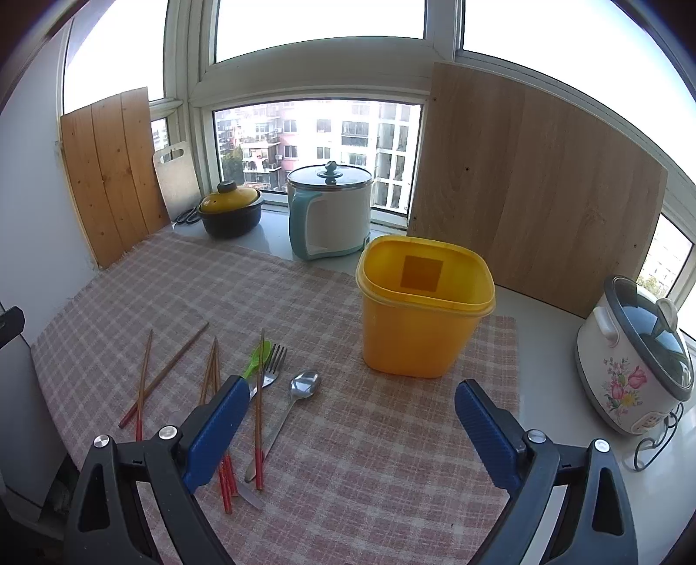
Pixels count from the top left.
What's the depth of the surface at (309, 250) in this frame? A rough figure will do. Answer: 19 in
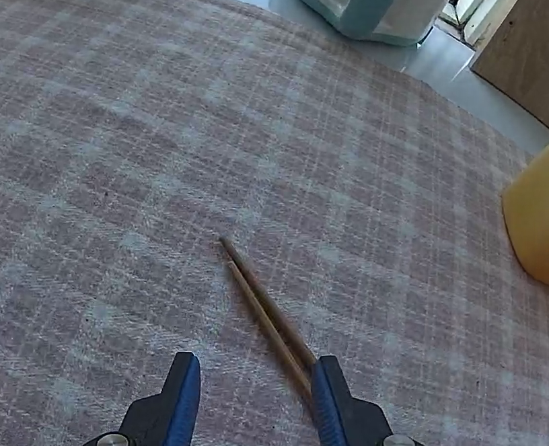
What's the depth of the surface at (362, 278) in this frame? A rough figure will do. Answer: 9 in
